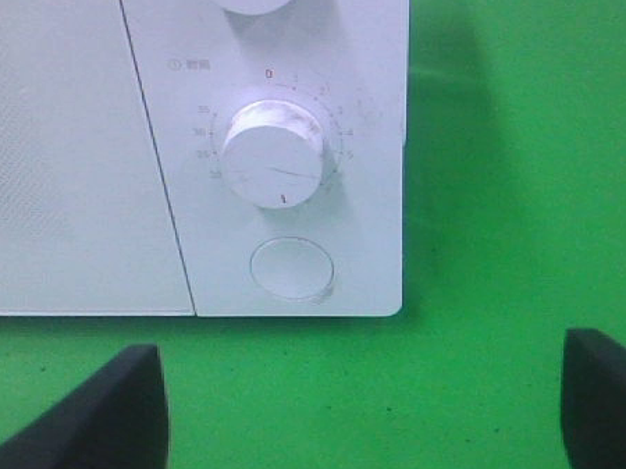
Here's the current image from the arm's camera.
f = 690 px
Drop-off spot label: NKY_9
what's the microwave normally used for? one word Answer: heating
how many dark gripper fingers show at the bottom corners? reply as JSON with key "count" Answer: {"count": 2}
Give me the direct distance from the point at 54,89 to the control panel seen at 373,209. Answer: 4.9 in.
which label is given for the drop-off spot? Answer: Label NKY_9
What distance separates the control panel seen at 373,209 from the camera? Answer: 10.7 in.
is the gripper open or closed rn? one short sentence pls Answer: The gripper is open.
